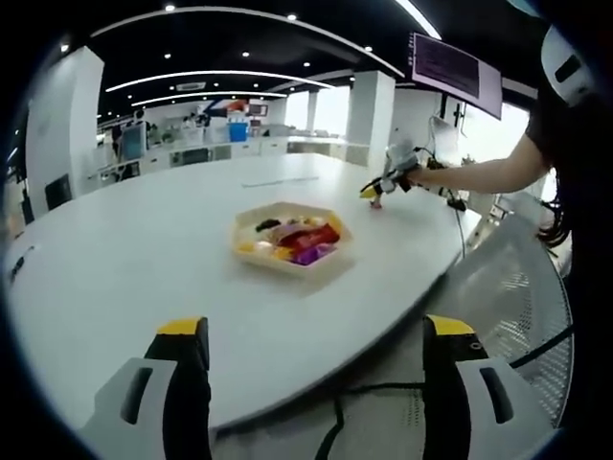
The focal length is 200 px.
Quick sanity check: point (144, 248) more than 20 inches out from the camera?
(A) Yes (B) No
B
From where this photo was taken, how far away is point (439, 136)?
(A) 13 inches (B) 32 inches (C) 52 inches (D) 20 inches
B
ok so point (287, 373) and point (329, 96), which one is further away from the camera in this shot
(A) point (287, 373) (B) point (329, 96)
B
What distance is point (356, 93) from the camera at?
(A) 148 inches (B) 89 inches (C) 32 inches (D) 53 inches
A
